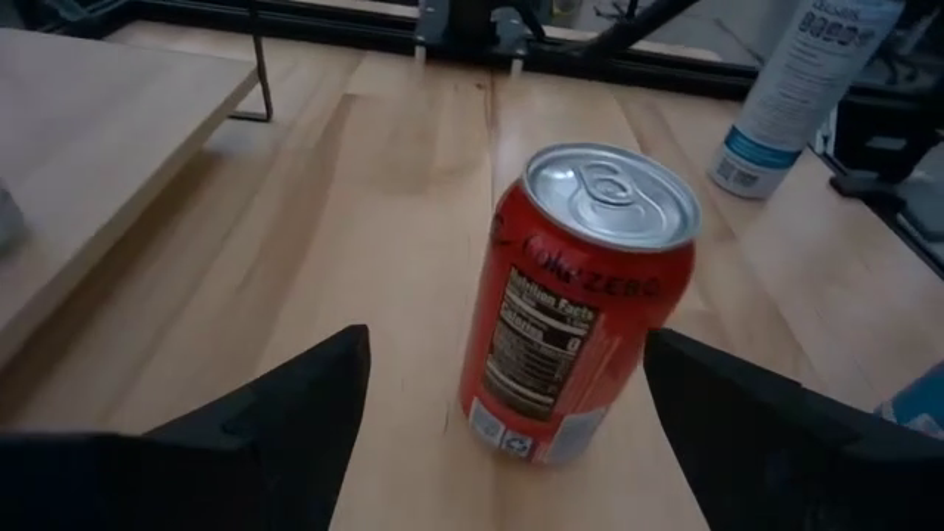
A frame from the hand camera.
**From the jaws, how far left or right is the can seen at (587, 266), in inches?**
right: 0.8in

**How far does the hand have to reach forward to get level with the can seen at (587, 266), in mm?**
25mm

